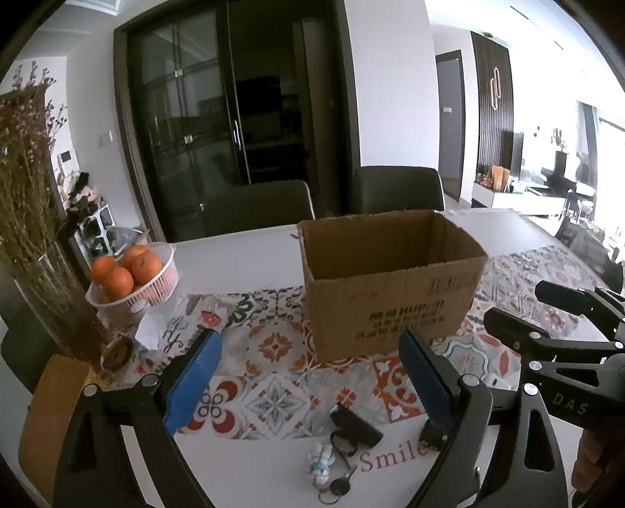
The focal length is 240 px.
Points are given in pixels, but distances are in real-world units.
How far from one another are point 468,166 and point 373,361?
303.9 cm

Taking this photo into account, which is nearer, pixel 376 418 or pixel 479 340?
pixel 376 418

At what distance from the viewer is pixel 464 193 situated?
252.2 centimetres

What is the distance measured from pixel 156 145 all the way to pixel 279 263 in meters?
1.489

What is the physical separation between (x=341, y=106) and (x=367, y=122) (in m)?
0.210

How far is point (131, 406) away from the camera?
5.2 cm

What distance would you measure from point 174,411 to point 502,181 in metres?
2.995

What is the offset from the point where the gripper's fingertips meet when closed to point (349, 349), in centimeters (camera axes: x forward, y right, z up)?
(17.5, 5.3, -7.8)

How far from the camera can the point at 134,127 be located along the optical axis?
1.141 m

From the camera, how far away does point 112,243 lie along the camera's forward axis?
1326 millimetres

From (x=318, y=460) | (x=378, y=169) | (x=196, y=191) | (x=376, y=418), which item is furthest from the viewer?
(x=196, y=191)

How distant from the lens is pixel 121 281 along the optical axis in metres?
0.364

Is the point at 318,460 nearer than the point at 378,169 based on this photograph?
Yes

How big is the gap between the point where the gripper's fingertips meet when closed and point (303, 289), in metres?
0.333

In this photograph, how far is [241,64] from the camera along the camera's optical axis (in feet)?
3.592

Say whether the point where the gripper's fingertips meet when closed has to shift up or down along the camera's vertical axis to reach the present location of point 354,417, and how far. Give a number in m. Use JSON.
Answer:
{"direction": "down", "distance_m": 0.134}

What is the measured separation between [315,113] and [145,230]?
148.3 cm

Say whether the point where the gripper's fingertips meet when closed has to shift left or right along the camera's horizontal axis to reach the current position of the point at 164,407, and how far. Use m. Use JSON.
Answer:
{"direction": "left", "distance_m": 0.049}

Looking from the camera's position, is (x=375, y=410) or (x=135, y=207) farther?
(x=135, y=207)

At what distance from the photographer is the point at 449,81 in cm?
217.9

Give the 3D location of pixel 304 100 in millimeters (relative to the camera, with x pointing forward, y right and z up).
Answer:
(1345, -38, 1116)

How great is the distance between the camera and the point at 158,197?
4.863ft

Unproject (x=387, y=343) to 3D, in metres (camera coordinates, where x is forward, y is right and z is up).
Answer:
(0.308, 0.107, -0.108)

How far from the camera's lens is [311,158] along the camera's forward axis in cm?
158.5

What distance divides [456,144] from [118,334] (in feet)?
12.906

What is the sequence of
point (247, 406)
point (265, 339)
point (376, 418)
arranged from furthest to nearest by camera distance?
point (265, 339), point (247, 406), point (376, 418)

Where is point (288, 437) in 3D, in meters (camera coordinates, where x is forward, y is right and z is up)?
(0.234, -0.025, -0.206)
